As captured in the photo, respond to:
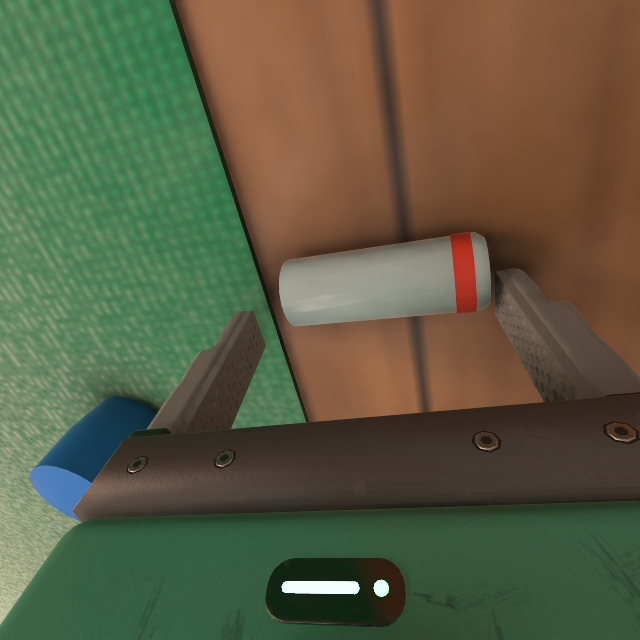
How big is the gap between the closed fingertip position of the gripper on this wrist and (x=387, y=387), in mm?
60

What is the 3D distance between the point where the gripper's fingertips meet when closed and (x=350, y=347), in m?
0.038

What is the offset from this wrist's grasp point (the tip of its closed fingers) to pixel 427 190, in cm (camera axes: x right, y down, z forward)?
(2.1, -4.8, -1.4)

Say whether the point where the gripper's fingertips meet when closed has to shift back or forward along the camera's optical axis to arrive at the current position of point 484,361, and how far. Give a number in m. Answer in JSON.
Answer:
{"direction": "forward", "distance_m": 0.020}

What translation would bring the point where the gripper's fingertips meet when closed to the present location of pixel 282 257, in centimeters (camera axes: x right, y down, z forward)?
(-3.9, -2.6, 1.5)

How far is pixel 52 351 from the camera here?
9.78 inches

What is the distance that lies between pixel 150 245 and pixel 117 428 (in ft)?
0.392

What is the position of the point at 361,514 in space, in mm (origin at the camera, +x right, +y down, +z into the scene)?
(7, 31, 60)

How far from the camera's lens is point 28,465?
1.119 ft

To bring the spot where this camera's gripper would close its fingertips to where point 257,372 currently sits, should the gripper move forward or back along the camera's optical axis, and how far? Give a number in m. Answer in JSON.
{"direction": "forward", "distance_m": 0.052}

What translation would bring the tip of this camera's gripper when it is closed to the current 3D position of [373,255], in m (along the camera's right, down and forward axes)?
(-0.001, -0.022, -0.016)

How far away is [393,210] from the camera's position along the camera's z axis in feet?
0.511

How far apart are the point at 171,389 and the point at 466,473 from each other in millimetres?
216

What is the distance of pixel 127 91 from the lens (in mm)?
151

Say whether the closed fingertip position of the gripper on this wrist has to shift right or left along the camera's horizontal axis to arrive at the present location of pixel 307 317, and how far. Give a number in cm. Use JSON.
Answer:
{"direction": "left", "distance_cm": 2.7}

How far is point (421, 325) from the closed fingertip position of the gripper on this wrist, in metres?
0.033

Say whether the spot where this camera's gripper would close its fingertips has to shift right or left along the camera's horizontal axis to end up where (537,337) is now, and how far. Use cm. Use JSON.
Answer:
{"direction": "right", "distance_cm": 4.2}

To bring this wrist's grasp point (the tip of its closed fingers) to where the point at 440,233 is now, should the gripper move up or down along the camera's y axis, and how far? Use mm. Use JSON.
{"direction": "up", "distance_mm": 32}

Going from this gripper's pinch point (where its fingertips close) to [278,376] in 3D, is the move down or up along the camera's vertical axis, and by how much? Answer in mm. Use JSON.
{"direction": "down", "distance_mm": 36}

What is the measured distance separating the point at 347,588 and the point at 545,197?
14.6cm
